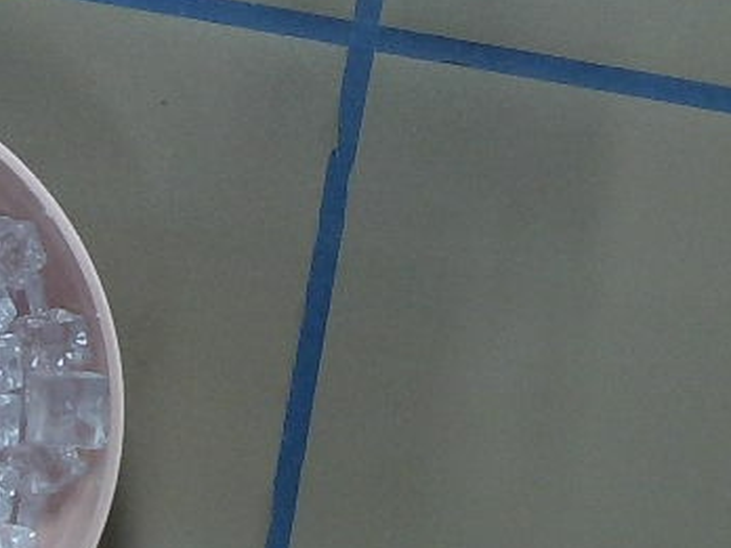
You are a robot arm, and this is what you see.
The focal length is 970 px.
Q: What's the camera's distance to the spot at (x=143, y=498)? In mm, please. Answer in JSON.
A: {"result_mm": 364}
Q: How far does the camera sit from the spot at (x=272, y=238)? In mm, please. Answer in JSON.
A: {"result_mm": 377}
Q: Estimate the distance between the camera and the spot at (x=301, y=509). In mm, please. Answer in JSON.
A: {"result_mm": 370}
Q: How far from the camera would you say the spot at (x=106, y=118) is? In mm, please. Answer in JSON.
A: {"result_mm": 374}
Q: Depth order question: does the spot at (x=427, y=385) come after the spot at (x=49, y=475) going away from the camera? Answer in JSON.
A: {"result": true}
